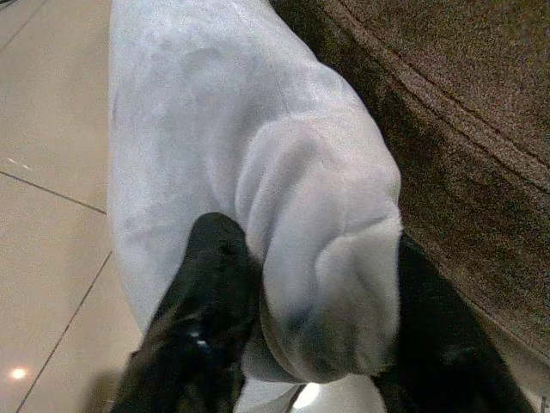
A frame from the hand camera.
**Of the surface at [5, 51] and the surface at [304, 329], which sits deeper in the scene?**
surface at [5, 51]

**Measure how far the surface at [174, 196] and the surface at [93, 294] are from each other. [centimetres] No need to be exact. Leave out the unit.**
48

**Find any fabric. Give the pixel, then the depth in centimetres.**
[326, 275], 6 cm

